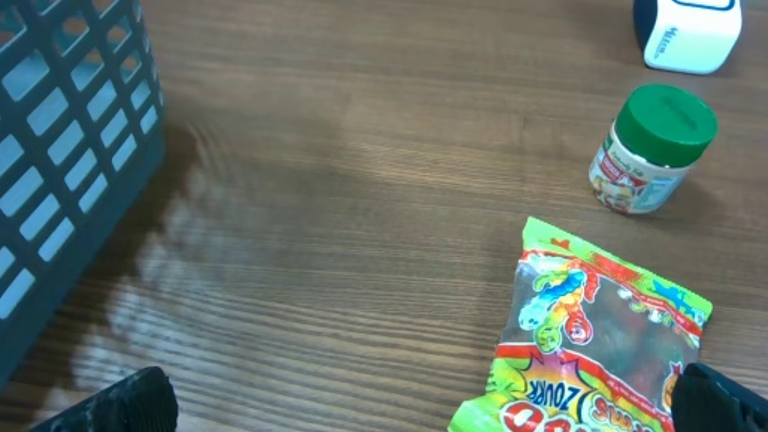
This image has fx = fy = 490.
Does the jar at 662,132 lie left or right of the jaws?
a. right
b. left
a. right
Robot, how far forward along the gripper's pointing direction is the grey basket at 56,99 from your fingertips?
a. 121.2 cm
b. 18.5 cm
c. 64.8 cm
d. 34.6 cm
b. 18.5 cm
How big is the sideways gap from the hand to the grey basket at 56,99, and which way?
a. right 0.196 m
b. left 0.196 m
b. left 0.196 m
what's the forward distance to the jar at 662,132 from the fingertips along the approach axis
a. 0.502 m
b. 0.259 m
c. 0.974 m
b. 0.259 m
